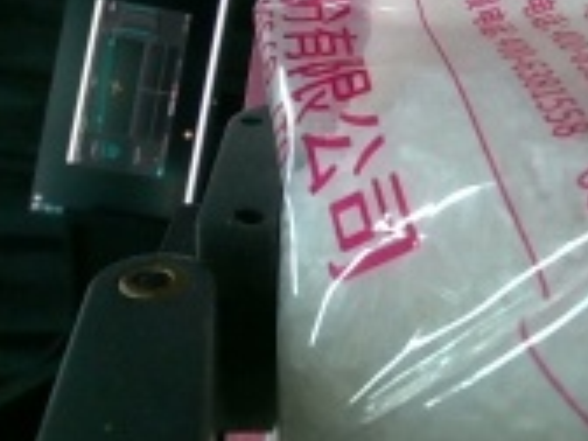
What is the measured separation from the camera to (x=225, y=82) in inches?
65.45

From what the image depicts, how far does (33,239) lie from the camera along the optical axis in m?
1.89

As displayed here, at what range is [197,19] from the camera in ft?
5.37

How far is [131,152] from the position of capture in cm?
169.2

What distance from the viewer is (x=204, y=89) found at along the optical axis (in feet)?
5.45

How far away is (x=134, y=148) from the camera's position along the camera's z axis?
1690 mm

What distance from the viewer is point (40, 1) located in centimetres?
177.9
